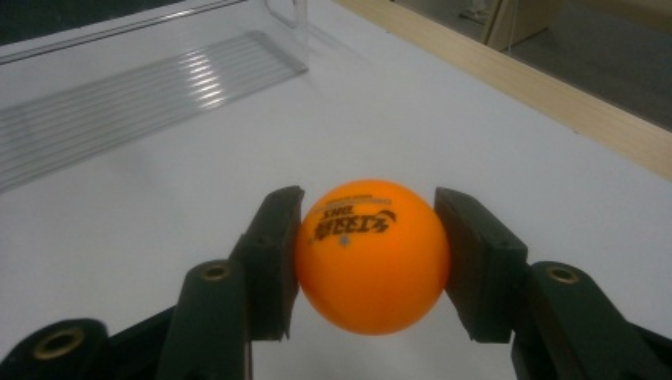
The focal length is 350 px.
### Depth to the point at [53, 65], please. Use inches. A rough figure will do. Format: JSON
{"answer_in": 10}

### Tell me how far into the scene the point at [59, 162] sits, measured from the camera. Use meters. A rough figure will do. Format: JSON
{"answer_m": 0.23}

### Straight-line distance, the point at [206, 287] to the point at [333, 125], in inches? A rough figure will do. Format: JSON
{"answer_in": 8}

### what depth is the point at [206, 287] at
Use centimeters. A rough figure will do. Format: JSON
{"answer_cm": 6}

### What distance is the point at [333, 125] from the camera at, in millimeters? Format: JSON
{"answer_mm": 258}

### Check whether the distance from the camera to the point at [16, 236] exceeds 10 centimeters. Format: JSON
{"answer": true}

